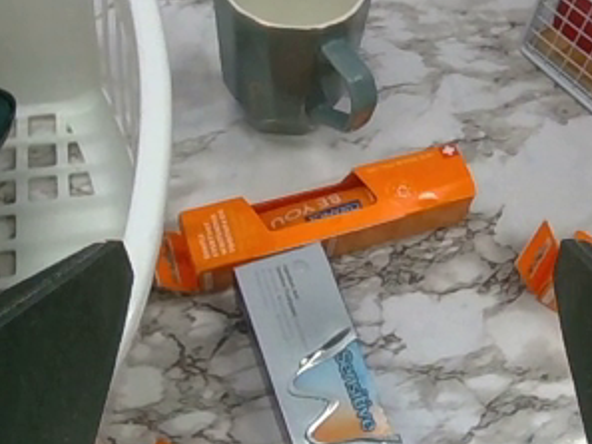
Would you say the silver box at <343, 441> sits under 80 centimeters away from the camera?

Yep

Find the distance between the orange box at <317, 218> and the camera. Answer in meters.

0.420 meters or so.

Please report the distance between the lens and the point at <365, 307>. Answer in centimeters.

Maybe 43.0 centimeters.

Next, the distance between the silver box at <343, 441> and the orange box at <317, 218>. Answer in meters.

I'd say 0.119 meters.

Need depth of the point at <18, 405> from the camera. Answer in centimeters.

Maybe 11.0 centimeters.

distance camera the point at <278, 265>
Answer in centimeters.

It's roughly 39.6 centimeters from the lens.

